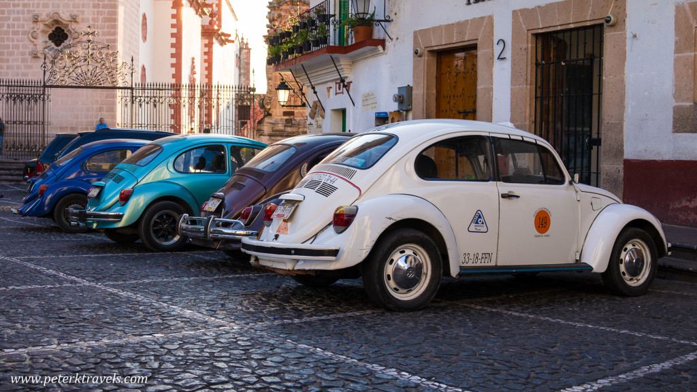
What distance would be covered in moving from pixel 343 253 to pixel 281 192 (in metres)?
2.87

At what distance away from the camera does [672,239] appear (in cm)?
957

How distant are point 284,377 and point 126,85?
1286 inches

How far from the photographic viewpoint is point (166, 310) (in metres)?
6.28

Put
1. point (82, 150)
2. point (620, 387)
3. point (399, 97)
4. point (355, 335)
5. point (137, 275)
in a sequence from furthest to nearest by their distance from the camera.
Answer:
point (399, 97), point (82, 150), point (137, 275), point (355, 335), point (620, 387)

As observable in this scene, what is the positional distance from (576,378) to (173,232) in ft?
23.3

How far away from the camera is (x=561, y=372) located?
181 inches

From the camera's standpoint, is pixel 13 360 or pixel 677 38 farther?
pixel 677 38

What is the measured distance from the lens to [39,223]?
14.6 metres

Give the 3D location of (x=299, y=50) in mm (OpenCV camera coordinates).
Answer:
(-1275, -3807, 20516)

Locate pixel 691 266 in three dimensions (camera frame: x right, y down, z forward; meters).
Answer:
(3.78, 0.78, 8.64)

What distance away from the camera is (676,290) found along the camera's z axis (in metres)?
7.87

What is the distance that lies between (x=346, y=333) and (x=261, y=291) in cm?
195

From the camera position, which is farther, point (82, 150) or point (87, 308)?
point (82, 150)

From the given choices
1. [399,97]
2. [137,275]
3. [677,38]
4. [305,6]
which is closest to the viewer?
[137,275]

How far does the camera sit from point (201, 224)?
8969 mm

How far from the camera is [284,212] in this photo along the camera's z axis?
6.63m

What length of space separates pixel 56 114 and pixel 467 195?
30760mm

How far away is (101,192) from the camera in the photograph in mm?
10547

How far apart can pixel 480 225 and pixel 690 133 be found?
218 inches

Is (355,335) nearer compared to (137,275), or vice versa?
(355,335)

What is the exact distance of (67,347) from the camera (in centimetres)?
495

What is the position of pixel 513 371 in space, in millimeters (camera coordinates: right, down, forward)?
(968, 1032, 4594)
